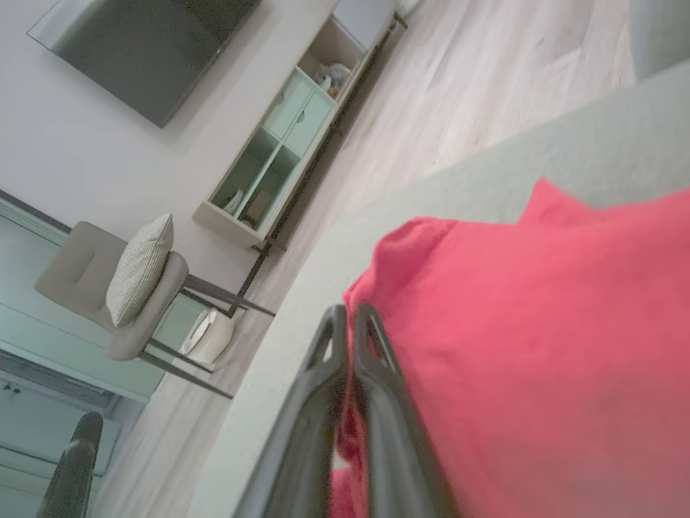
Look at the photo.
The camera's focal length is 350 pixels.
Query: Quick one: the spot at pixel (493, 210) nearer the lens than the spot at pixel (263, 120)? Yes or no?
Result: Yes.
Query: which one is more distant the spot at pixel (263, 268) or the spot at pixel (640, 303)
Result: The spot at pixel (263, 268) is further.
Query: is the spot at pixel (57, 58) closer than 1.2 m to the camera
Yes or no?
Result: No.
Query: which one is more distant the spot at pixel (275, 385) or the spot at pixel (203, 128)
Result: Farther: the spot at pixel (203, 128)
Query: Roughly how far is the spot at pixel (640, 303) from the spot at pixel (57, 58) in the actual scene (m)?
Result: Best guess: 2.6 m.
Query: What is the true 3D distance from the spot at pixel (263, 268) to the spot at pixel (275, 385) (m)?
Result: approx 1.9 m
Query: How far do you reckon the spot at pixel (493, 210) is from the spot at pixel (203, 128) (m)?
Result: ~2.3 m
